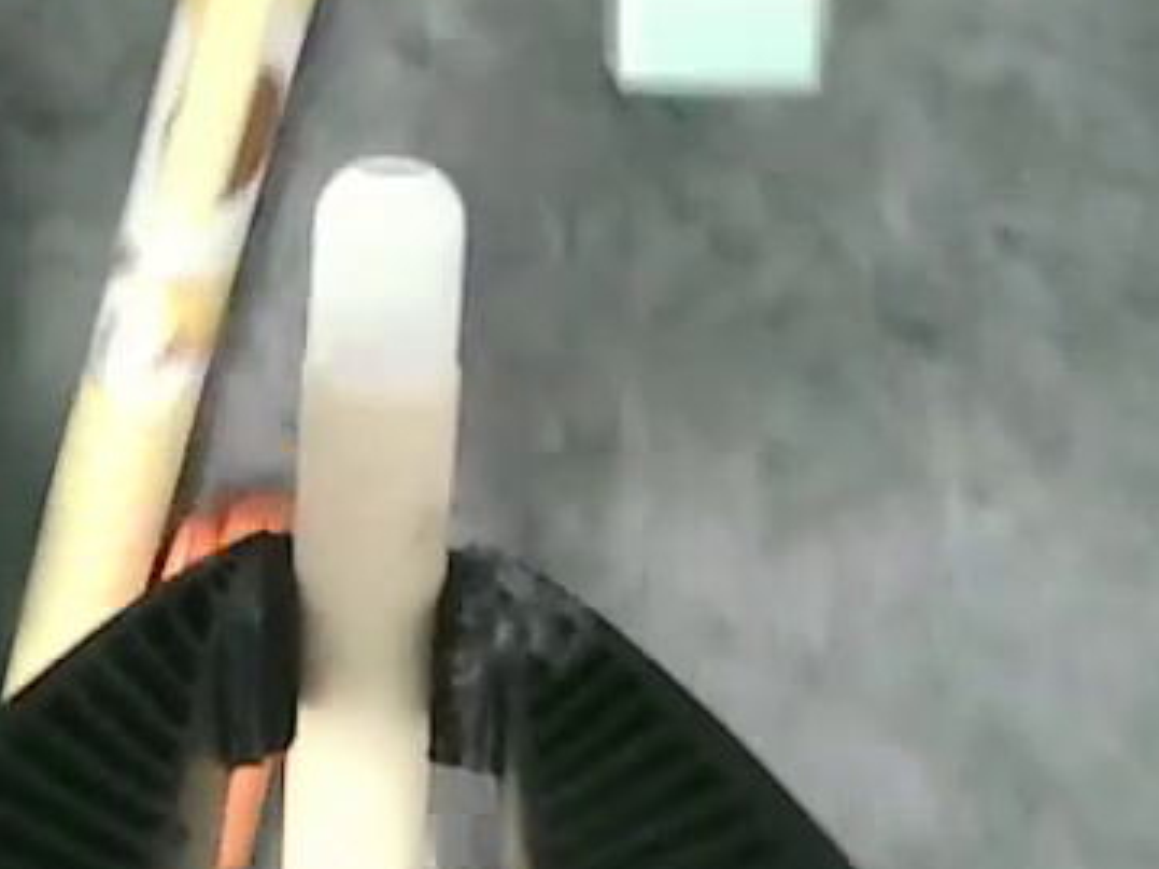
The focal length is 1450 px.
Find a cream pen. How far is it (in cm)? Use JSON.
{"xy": [389, 218], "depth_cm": 11.7}
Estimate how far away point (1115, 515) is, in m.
0.143
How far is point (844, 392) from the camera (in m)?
0.138
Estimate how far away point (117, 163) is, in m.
0.131
